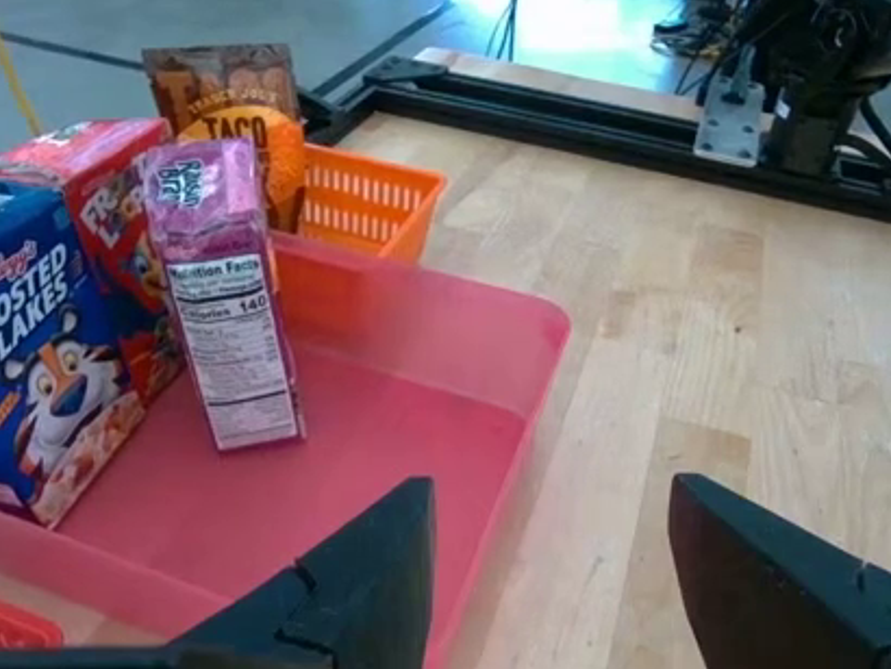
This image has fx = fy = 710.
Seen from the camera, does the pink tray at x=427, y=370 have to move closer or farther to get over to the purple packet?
Closer.
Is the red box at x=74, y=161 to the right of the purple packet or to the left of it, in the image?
Left.
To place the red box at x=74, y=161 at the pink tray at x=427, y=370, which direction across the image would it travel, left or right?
Right.
